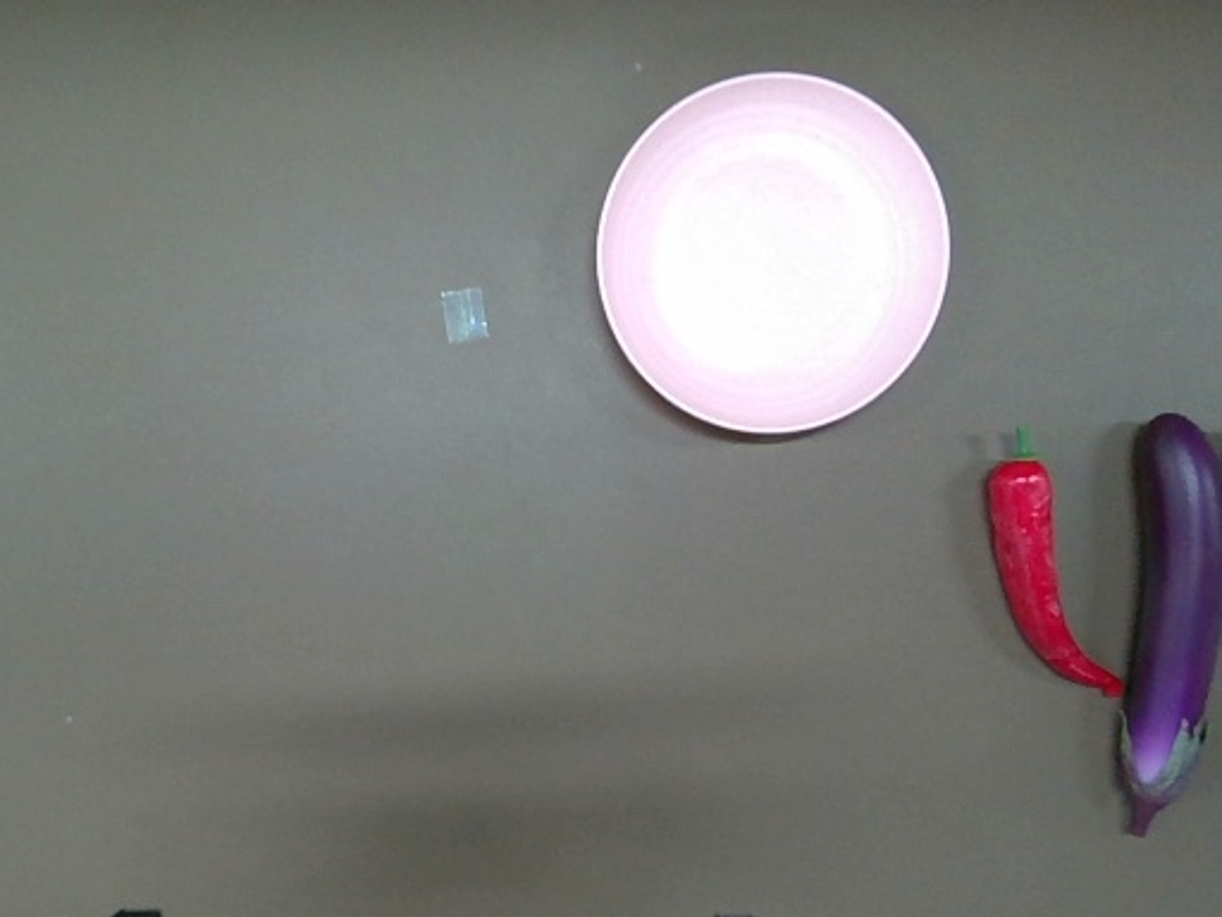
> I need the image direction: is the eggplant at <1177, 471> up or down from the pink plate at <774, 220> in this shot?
down
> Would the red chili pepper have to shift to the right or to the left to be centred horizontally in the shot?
left
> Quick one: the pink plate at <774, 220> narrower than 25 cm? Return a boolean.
true
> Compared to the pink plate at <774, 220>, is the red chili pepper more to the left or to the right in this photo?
right
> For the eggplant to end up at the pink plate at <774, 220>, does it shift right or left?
left
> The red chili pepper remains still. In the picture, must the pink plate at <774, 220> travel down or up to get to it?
down
